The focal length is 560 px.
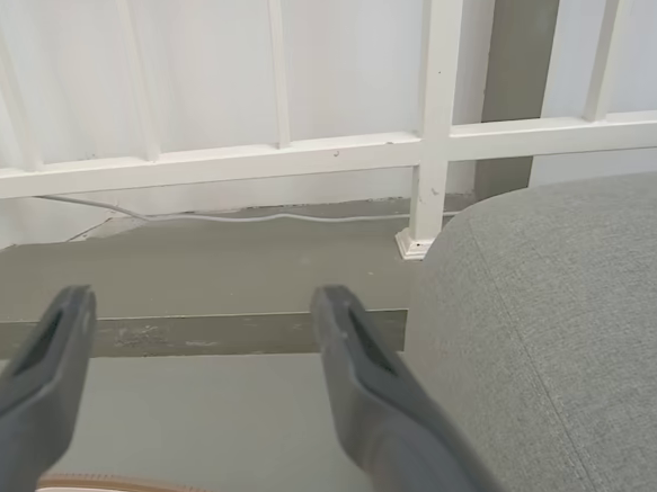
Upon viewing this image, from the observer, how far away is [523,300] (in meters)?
0.388

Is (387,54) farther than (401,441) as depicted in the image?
Yes

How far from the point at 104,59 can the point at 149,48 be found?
0.271 ft

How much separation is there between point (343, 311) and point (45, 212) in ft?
3.407

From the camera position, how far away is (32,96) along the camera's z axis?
0.930 m

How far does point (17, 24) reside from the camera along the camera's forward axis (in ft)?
2.837

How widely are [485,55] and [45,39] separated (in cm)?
75.3

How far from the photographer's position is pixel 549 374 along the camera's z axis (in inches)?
13.20

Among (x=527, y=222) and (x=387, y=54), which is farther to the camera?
(x=387, y=54)

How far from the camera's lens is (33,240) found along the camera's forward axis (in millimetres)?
988

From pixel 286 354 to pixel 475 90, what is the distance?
0.579 m

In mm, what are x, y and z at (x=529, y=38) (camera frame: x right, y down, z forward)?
(297, -315, 941)

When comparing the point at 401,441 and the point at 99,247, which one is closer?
the point at 401,441

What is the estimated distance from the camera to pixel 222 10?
0.920m

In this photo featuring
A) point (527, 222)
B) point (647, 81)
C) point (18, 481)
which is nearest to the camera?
point (18, 481)

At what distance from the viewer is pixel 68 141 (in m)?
0.984

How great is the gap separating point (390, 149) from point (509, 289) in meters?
0.432

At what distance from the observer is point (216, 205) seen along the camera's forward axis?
3.486ft

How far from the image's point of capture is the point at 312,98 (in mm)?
1012

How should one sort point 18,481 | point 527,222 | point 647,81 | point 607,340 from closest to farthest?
point 18,481 < point 607,340 < point 527,222 < point 647,81

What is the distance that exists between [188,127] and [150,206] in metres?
0.171

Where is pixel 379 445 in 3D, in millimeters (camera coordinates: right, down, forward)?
(7, 29, 83)

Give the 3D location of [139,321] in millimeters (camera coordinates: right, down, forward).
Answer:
(-268, 110, 762)
